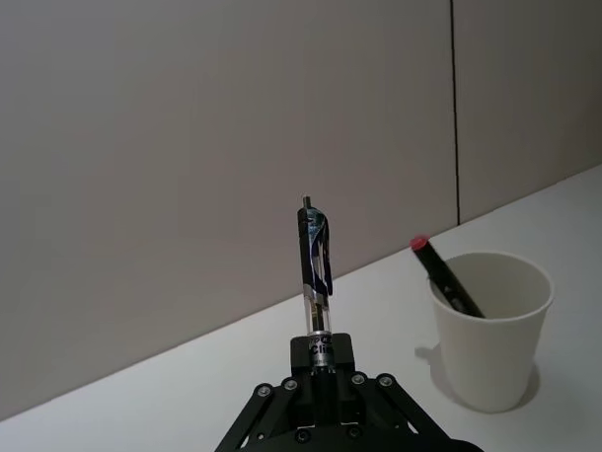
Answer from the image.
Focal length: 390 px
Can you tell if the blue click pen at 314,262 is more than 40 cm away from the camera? No.
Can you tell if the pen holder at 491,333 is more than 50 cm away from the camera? No.
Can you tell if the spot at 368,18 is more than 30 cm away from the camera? Yes.
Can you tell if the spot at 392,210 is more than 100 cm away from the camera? No.
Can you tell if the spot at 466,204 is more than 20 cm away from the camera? Yes.
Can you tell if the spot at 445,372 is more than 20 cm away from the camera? Yes.
